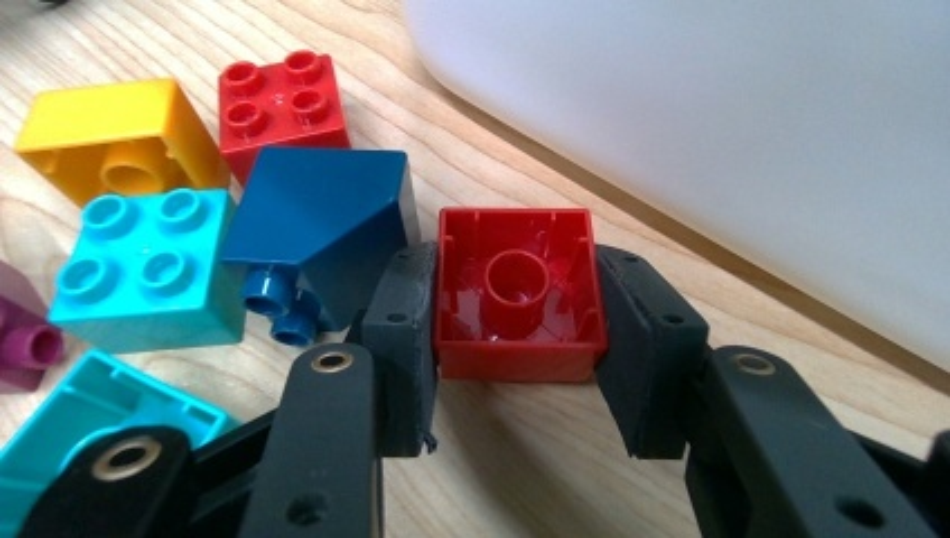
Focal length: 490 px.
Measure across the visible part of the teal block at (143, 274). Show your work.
True span ≈ 3.5 cm
Endpoints: (137, 197), (150, 349)
Apparent span = √((150 - 137)² + (349 - 197)²) = 153 px
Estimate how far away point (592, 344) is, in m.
0.08
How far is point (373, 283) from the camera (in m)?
0.11
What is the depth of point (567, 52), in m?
0.10
